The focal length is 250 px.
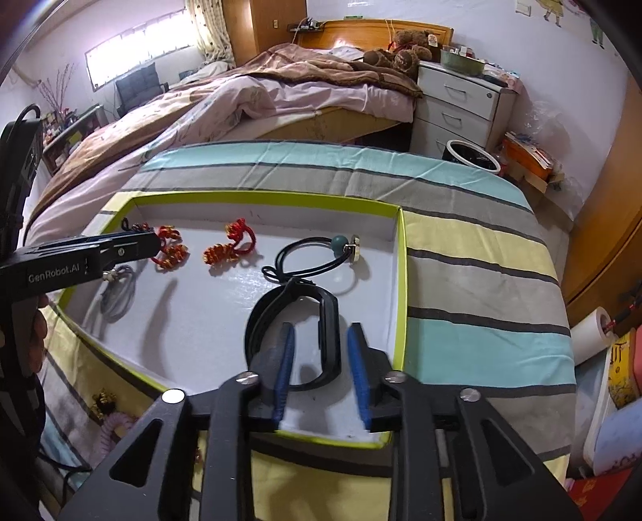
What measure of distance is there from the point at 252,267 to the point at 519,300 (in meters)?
0.212

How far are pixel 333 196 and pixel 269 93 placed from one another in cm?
72.9

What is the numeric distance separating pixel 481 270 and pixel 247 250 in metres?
0.186

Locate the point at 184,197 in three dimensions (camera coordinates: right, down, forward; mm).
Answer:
(-126, -67, 201)

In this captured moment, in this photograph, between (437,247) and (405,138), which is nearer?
(437,247)

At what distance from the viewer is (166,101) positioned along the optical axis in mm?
972

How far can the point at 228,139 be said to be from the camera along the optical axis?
0.634 m

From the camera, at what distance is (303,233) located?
0.639 feet

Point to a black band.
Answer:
(297, 333)

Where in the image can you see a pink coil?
[110, 424]

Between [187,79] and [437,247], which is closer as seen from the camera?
[437,247]

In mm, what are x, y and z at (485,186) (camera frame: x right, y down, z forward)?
(196, -97, 230)

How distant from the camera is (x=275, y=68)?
50.99 inches

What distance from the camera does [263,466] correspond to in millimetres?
101

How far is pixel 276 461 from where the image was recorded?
0.339 ft

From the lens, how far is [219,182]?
0.843 feet

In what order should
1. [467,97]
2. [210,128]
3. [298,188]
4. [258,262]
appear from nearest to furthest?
[258,262] < [298,188] < [210,128] < [467,97]

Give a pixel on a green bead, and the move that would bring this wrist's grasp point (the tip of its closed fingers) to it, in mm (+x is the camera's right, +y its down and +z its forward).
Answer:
[340,244], offset (14, -54, 44)

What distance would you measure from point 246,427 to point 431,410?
2.32 inches

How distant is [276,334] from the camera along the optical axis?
14.7cm
